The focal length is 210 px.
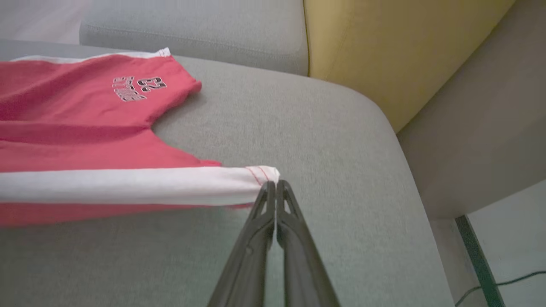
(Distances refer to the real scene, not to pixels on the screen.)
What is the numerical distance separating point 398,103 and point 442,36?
0.547 ft

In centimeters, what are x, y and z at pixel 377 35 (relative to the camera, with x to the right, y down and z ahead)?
(20.4, -26.4, 40.2)

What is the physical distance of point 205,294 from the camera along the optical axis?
178 millimetres

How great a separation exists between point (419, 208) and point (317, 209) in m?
0.16

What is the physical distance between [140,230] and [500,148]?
61.1 centimetres

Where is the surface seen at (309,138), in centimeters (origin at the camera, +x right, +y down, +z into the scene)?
(5.1, -4.6, 29.9)

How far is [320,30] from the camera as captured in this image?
50.3cm

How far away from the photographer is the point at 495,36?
394 mm

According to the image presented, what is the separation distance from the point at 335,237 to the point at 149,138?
0.766 feet

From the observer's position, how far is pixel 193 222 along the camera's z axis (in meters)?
0.21

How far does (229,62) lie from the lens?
0.49m

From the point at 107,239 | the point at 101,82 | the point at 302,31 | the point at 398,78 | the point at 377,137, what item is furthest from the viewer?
the point at 302,31

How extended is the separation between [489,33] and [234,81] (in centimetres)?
52.8

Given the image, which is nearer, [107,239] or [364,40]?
[107,239]

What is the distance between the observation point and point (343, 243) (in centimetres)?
22.7

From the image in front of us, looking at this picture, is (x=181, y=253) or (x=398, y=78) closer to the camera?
(x=181, y=253)

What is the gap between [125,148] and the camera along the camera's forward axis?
221 millimetres

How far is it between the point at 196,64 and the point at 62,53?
0.21 m

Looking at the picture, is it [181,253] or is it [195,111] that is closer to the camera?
[181,253]

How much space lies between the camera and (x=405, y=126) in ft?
2.02

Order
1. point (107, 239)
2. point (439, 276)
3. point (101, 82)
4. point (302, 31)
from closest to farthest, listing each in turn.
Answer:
point (107, 239), point (439, 276), point (101, 82), point (302, 31)

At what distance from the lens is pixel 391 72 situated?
46.0 centimetres

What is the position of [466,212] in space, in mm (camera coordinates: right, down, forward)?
(624, 136, 659)
